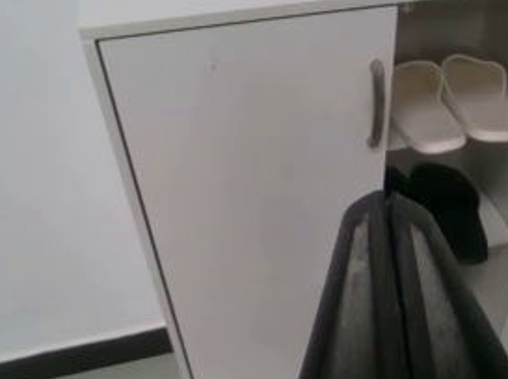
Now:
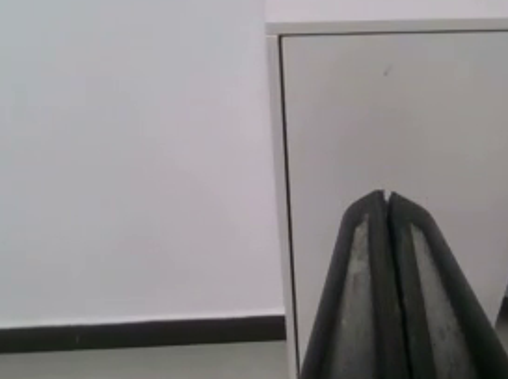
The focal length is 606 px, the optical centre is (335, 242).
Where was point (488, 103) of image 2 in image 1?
[319, 85]
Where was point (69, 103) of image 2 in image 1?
out of view
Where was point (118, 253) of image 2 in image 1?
out of view
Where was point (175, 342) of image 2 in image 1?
[70, 372]
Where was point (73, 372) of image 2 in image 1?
out of view
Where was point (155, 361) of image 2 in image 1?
out of view
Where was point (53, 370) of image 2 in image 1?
out of view
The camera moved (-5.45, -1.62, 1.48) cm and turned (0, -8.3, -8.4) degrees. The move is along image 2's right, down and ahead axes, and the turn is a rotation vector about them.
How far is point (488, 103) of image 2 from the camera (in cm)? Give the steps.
In image 1: (319, 85)
Lens distortion: small
Corrected for the turn = (319, 85) rotated by (0, 8.3, 8.4) degrees = (430, 89)
Shift in x = 430 - 488 = -58 px
Pixels from centre = 430 - 335 = 95 px
Depth = (focal length * move right - pixels from centre * move ahead) / shift = (606 * (-5.45) - 95 * 1.48) / (-58) = (-3302.7 - 140.6) / (-58) = -3443.3 / (-58) = 59.4 cm
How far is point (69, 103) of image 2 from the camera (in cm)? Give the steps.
In image 1: out of view, so can't triangulate
Estimated depth: about 91.0 cm
